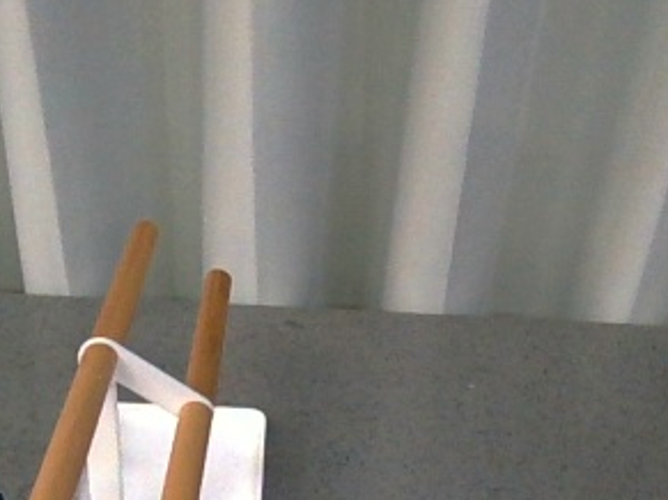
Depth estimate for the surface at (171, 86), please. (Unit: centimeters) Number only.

64.1

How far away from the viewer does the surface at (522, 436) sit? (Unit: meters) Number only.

0.580

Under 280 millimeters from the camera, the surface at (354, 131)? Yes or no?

No.

